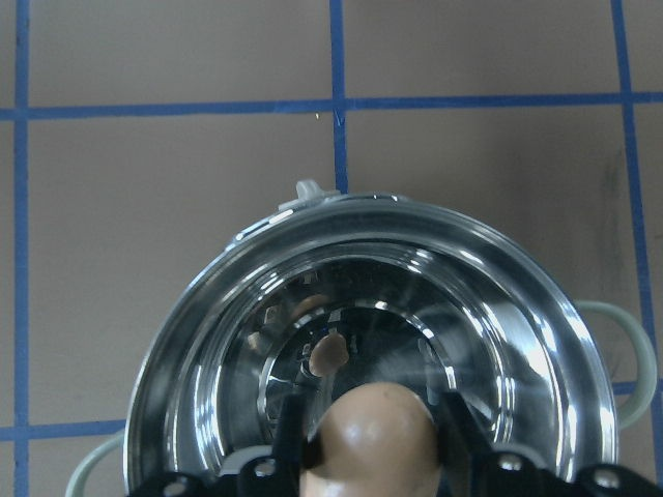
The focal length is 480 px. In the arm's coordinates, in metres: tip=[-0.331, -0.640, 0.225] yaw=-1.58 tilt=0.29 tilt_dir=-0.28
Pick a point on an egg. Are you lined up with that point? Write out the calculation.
Egg: pixel (371, 447)
Going straight down, the gripper lands at: (371, 422)
Error right in the image ≈ -0.002 m
Error up in the image ≈ -0.005 m
Image right, in the arm's axes = (cos(yaw), sin(yaw)) = (cos(-1.58), sin(-1.58)) = (-0.009, -1.000)
Image up, in the arm's axes = (-sin(yaw), cos(yaw)) = (1.000, -0.009)
Move = error right × image right + error up × image up = -0.002 × (-0.009, -1.000) + (-0.005) × (1.000, -0.009) = (-0.005, 0.002) m
New position = tip + move = (-0.331, -0.640) + (-0.005, 0.002) = (-0.336, -0.638) m
Distance to move = √((-0.005)² + 0.002²) = 0.005 m
Lined up (within 0.02 m)? 0.005 < 0.02, so yes
